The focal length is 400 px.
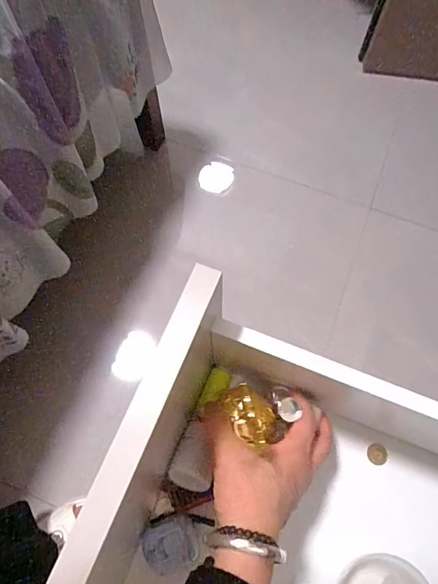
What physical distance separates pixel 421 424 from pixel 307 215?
27.36 inches

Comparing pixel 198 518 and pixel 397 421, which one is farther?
pixel 397 421

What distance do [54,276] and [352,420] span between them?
1.680ft

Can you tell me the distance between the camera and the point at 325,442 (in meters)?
0.35

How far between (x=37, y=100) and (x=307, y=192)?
0.67m

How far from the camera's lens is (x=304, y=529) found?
379 millimetres

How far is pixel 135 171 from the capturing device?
76.0cm

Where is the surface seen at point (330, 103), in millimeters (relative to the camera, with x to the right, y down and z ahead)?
(368, -621, 1322)

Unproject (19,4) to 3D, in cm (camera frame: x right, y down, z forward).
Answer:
(-23.4, -33.9, 48.5)

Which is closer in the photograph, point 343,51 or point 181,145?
point 181,145

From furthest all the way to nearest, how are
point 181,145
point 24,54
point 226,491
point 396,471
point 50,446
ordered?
point 181,145
point 50,446
point 24,54
point 396,471
point 226,491

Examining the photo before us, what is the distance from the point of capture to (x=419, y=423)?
1.342 ft

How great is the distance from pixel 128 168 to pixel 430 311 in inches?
29.67

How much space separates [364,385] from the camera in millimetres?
287

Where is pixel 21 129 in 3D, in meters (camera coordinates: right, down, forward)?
(-0.259, -0.212, 0.535)

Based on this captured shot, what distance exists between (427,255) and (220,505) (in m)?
0.85

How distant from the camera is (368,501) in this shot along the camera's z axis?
0.39 meters

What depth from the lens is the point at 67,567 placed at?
0.20 metres

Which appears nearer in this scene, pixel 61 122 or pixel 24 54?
pixel 24 54

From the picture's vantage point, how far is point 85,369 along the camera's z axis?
742mm

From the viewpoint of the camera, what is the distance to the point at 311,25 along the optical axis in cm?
123.8

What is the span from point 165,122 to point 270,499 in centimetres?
80.4

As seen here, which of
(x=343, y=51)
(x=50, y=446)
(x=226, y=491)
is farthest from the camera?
(x=343, y=51)
